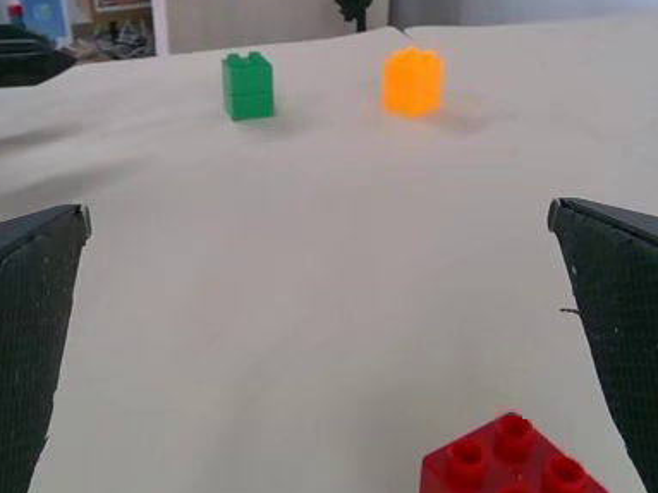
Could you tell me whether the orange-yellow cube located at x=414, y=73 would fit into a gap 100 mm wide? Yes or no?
yes

